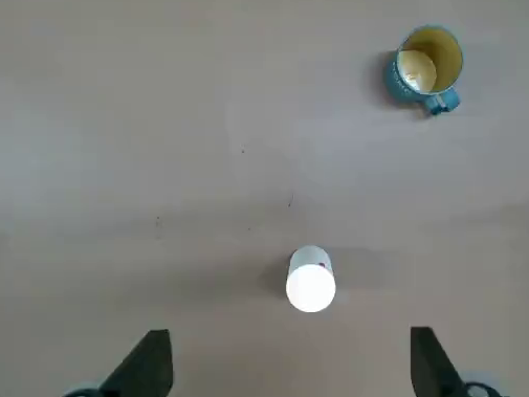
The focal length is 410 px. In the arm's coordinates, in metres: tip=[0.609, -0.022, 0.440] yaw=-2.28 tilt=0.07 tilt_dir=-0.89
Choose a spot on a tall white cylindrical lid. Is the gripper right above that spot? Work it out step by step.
Tall white cylindrical lid: at (311, 285)
Where the gripper would land: (308, 212)
Error right in the picture ≈ 0.004 m
Error up in the picture ≈ -0.075 m
Picture right, in the arm's axes = (cos(yaw), sin(yaw)) = (cos(-2.28), sin(-2.28)) = (-0.651, -0.759)
Picture up, in the arm's axes = (-sin(yaw), cos(yaw)) = (0.759, -0.651)
Move = error right · picture right + error up · picture up = 0.004 · (-0.651, -0.759) + (-0.075) · (0.759, -0.651) = (-0.060, 0.046) m
New position = tip + move = (0.609, -0.022) + (-0.060, 0.046) = (0.549, 0.024) m
Length of the move = √((-0.060)² + 0.046²) = 0.076 m
Lined up (within 0.02 m)? 0.076 ≥ 0.02, so no
